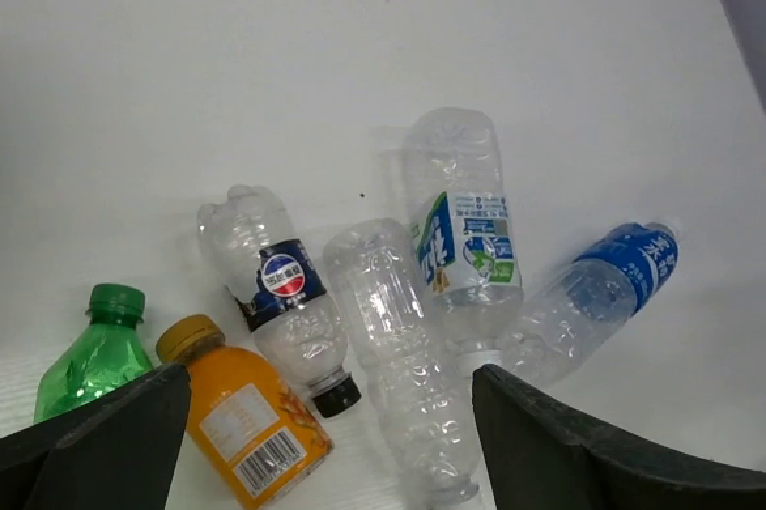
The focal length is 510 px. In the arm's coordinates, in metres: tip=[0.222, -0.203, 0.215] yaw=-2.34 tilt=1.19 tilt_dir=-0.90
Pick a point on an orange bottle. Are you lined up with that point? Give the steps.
Orange bottle: at (243, 430)
Where the gripper would land if it went straight down: (260, 417)
Gap right in the image: about -0.008 m
Gap up in the image: about -0.008 m
Image right, in the arm's axes = (cos(yaw), sin(yaw)) = (cos(-2.34), sin(-2.34)) = (-0.696, -0.718)
Image up, in the arm's axes = (-sin(yaw), cos(yaw)) = (0.718, -0.696)
Move = gap right * image right + gap up * image up = -0.008 * (-0.696, -0.718) + (-0.008) * (0.718, -0.696) = (0.000, 0.011) m
Goal = tip + move = (0.222, -0.203) + (0.000, 0.011) = (0.222, -0.192) m
Distance to move = sqrt(0.000^2 + 0.011^2) = 0.011 m
Lined up (within 0.02 m)? 0.011 < 0.02, so yes
